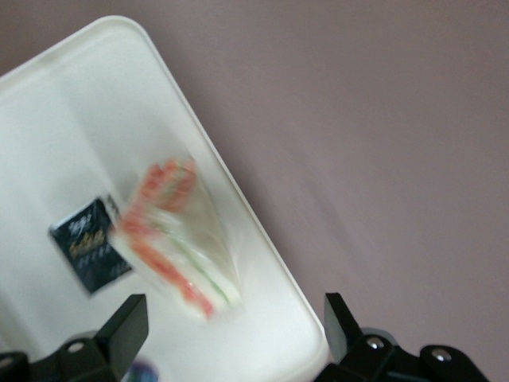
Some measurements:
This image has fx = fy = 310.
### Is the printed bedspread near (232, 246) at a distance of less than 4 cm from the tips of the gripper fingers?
This image doesn't seem to have a printed bedspread in it.

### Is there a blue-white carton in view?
No

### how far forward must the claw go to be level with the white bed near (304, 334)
The camera can't see the white bed from here.

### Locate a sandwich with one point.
(179, 238)

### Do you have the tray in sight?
Yes

